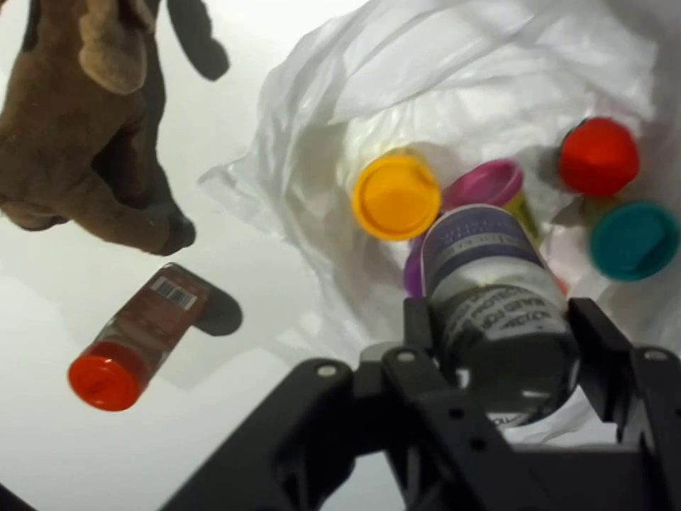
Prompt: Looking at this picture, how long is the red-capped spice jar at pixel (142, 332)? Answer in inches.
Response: 4 in.

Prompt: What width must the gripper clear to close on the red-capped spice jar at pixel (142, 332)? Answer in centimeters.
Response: 4 cm.

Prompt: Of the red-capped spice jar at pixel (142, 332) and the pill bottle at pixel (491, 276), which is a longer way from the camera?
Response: The red-capped spice jar.

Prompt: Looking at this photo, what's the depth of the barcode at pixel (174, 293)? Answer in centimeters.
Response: 37 cm.

